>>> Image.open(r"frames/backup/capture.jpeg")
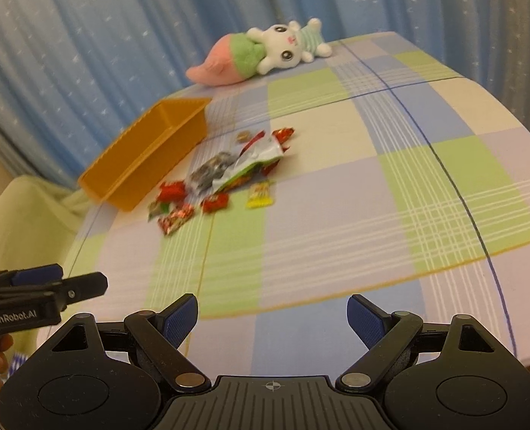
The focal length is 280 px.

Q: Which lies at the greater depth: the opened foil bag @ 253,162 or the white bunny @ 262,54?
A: The white bunny
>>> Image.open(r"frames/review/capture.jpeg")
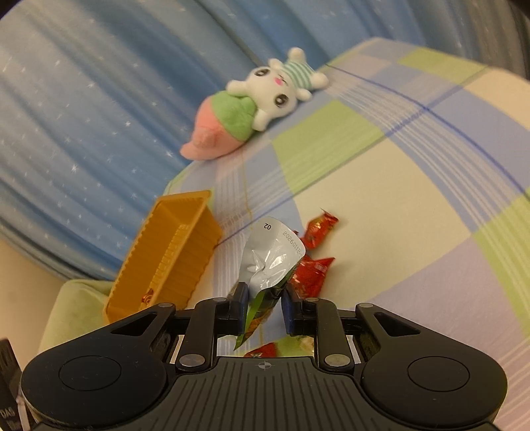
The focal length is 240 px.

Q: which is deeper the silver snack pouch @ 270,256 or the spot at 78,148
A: The spot at 78,148
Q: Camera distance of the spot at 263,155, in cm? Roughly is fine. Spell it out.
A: Forty-four centimetres
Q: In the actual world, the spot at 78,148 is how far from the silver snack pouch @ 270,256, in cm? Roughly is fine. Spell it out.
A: Ninety-three centimetres
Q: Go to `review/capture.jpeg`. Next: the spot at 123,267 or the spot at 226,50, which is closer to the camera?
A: The spot at 123,267
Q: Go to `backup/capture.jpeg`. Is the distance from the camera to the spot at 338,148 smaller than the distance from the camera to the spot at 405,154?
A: No
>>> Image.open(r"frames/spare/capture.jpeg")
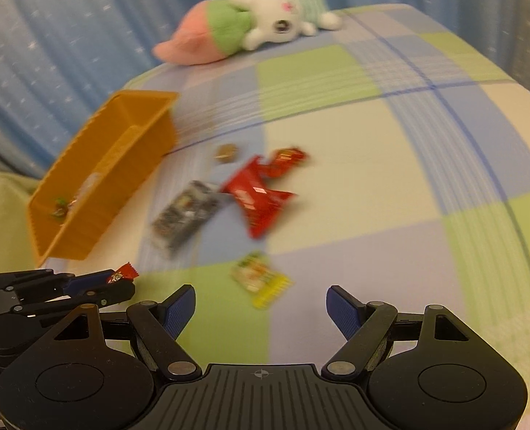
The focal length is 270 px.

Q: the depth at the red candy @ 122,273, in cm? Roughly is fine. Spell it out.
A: Twenty-two centimetres
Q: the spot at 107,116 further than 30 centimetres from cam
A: Yes
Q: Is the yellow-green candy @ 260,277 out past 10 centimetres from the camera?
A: Yes
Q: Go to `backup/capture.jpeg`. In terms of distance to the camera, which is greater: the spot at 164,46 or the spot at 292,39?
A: The spot at 164,46
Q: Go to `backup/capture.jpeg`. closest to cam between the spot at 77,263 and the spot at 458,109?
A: The spot at 458,109
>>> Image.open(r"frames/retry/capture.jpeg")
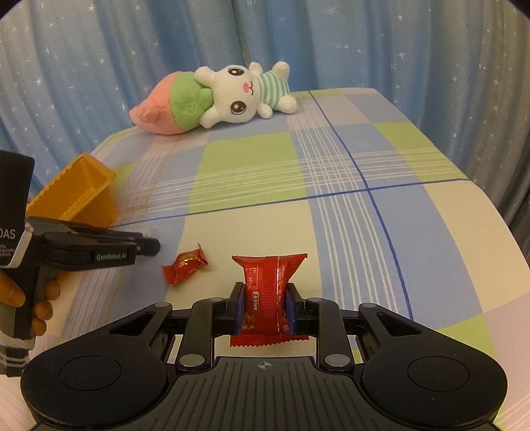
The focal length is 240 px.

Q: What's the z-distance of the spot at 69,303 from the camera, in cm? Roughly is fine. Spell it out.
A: Twenty-three centimetres
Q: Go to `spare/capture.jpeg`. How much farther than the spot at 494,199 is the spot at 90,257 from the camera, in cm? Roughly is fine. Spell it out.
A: Twelve centimetres
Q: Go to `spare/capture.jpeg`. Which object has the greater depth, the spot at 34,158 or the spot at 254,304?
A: The spot at 34,158
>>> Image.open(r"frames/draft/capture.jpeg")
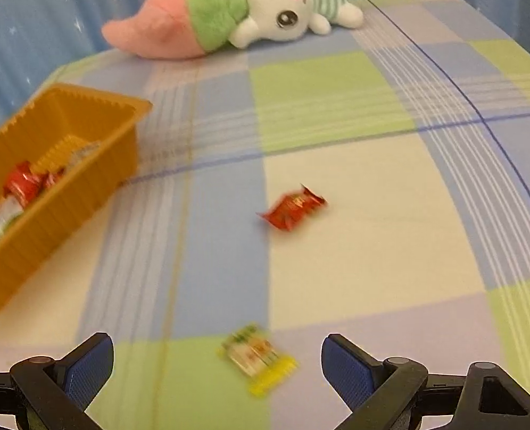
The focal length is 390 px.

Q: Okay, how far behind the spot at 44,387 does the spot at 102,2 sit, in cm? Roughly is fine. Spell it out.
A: Fifty-nine centimetres
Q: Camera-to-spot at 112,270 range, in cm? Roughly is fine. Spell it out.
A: Thirty centimetres
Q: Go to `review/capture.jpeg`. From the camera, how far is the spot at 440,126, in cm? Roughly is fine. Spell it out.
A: Twenty-one centimetres
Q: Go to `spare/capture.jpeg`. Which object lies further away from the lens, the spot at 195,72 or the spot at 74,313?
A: The spot at 195,72
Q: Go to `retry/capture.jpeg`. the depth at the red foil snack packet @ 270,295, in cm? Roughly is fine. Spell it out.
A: Thirteen centimetres
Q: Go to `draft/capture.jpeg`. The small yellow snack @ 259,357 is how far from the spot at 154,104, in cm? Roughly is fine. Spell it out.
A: Thirty-six centimetres
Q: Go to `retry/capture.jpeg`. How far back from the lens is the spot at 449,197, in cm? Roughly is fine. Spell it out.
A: Twenty-four centimetres
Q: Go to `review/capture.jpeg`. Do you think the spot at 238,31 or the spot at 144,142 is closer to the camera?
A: The spot at 238,31
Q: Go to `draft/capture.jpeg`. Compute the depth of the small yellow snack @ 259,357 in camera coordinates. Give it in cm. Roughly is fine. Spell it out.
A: Twenty-two centimetres
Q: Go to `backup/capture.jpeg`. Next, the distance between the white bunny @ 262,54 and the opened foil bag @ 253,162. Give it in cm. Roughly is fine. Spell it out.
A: Forty-one centimetres
